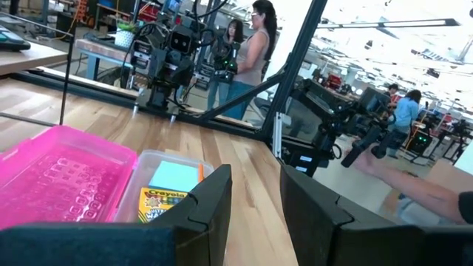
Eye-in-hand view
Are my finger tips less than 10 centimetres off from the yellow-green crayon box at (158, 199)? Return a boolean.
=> False
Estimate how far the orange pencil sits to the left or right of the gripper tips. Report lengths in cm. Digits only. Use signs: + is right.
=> -7.8
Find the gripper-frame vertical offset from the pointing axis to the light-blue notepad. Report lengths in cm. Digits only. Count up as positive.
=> -14.2
